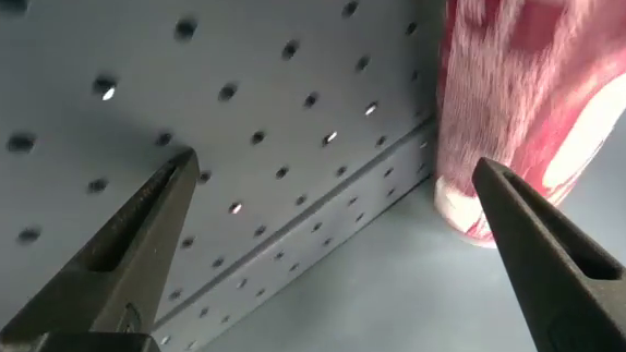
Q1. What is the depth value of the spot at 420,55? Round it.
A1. That's 15 cm.

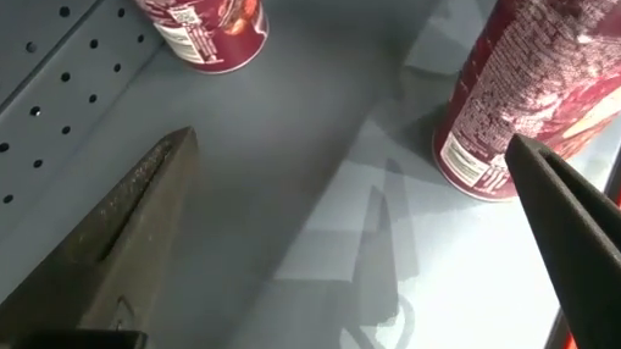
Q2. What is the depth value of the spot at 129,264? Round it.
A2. That's 8 cm.

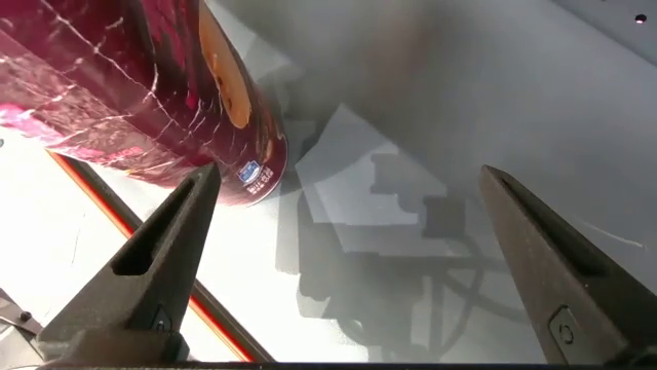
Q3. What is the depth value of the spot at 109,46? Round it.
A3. That's 7 cm.

